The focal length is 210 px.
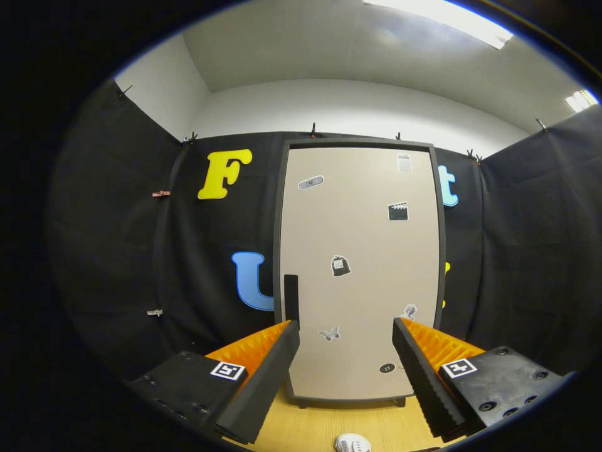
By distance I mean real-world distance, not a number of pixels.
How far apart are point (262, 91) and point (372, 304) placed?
165.8cm

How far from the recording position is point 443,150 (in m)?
0.95

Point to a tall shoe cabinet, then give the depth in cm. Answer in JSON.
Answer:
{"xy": [360, 276], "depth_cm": 40.0}

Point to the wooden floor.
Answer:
[328,427]

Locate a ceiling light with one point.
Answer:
(441,19)

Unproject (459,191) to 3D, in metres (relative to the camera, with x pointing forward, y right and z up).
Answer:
(0.879, 0.860, 0.240)

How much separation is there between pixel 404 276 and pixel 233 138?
3.849 ft

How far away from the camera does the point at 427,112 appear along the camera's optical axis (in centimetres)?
106.1

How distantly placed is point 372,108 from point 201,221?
129.8 cm

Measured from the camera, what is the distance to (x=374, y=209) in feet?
1.36

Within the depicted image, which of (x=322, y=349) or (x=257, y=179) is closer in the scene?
(x=322, y=349)

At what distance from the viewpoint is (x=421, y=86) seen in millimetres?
1088

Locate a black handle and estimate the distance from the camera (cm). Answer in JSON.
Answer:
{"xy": [291, 298], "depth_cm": 42.2}

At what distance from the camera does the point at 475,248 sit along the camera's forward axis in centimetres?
78.9

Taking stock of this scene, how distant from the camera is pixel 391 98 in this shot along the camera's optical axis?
111.1 cm

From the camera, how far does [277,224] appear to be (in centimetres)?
45.8

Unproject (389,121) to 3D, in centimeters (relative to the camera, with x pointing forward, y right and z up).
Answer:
(106.9, 51.6, 78.3)

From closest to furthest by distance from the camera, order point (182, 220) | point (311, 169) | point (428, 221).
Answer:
point (428, 221), point (311, 169), point (182, 220)

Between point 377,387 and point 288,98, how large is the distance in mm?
1739

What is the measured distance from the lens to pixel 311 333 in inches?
15.91
